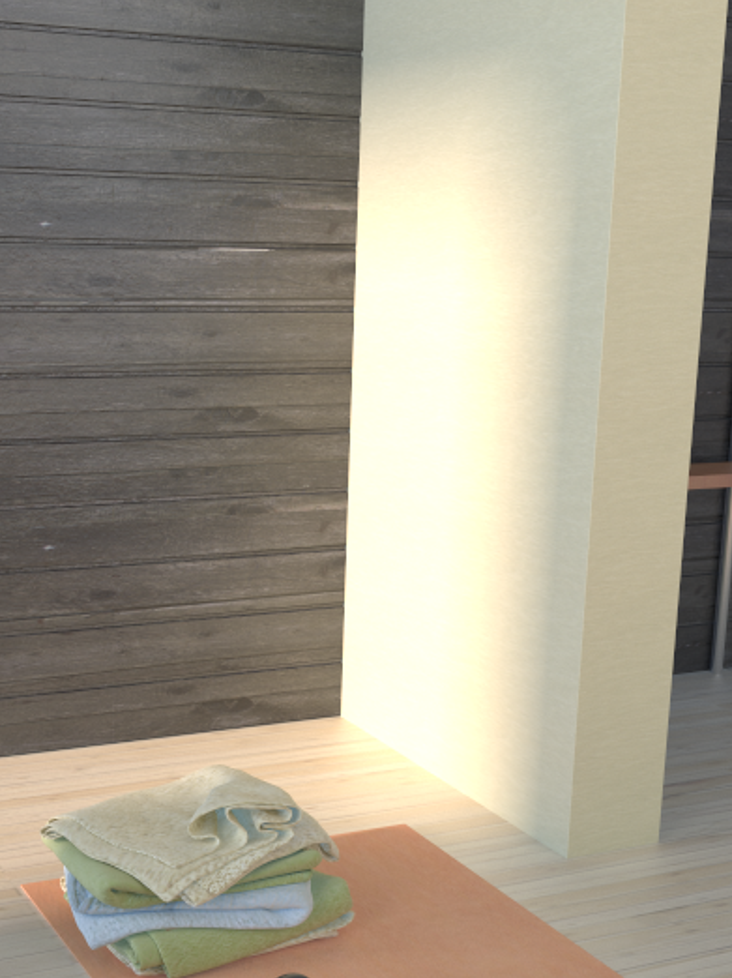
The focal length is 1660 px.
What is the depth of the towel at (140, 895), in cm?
260.6
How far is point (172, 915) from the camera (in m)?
2.559
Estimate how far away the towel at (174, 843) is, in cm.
258.3
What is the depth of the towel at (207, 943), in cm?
262.5
